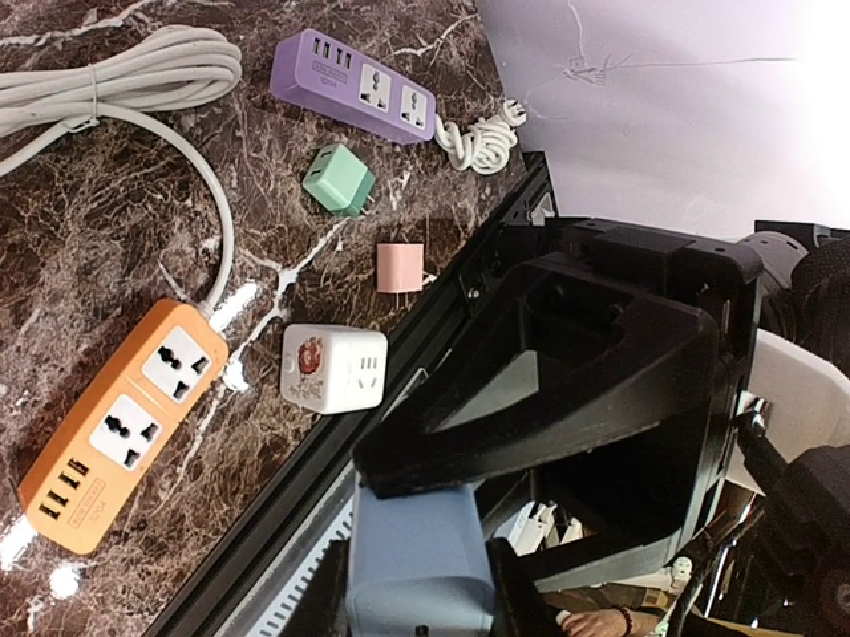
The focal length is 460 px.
Would a gripper entering from the right border of the photo reach the orange plastic power strip sooner than one entering from the left border?
no
To shift the view from the white cube-shaped socket block at (332, 364) toward the orange plastic power strip, should the camera pan left or right?
left
